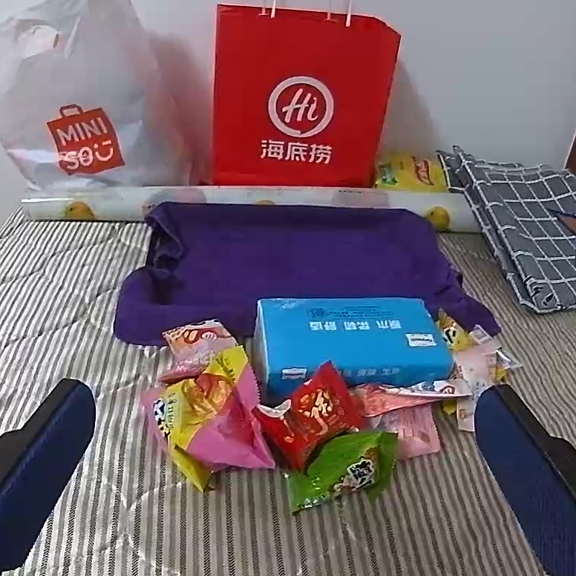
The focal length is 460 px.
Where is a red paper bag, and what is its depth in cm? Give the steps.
Position in the image: (302, 84)
Edges: (214, 93), (388, 99)
Apparent size = sqrt((388 - 214)^2 + (99 - 93)^2) = 174 px
Real size ≈ 22.6 cm
Distance = focal length * real size / apparent size = 460 * 22.6 / 174 = 59.7 cm
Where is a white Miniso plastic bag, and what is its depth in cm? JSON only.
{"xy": [79, 104], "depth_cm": 49.9}
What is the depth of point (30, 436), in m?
0.077
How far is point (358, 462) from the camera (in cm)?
27.3
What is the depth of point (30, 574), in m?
0.211
